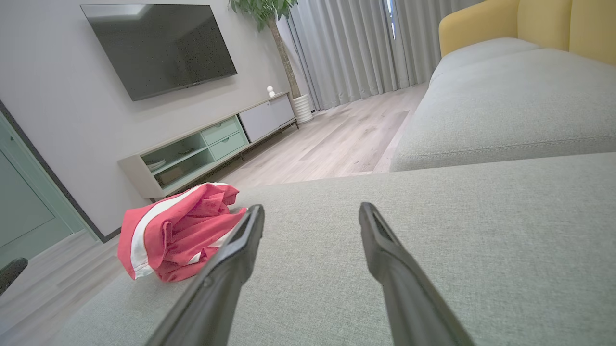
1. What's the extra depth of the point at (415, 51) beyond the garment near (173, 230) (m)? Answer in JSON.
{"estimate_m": 2.65}
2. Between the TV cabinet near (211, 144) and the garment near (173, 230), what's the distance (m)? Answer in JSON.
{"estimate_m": 1.97}
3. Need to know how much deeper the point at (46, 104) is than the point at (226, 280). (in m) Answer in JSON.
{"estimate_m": 1.44}
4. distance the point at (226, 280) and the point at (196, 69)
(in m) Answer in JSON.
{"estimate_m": 2.73}
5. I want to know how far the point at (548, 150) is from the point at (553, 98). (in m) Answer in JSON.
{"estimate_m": 0.16}
